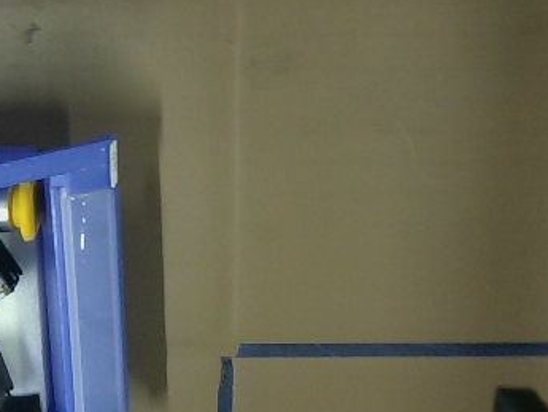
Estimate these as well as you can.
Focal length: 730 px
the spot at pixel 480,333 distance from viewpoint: 0.50 metres
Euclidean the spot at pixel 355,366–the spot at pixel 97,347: 0.18 metres
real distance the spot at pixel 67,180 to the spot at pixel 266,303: 0.17 metres
